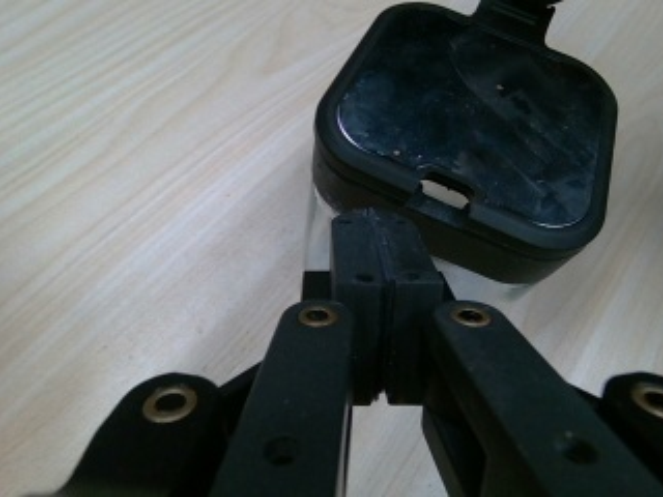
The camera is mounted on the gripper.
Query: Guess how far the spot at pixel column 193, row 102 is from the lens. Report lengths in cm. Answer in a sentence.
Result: The distance from the camera to the spot at pixel column 193, row 102 is 22.4 centimetres.
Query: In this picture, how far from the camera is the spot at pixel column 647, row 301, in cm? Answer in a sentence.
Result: The depth of the spot at pixel column 647, row 301 is 19.9 centimetres.
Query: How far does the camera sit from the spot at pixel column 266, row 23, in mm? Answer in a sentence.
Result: The z-distance from the camera to the spot at pixel column 266, row 23 is 260 millimetres.
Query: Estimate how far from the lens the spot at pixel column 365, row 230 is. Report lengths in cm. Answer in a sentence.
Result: The camera sees the spot at pixel column 365, row 230 at a depth of 9.6 centimetres.
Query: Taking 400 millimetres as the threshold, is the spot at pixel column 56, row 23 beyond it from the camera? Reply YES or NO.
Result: NO.
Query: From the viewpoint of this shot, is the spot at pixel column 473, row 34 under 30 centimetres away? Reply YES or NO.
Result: YES.
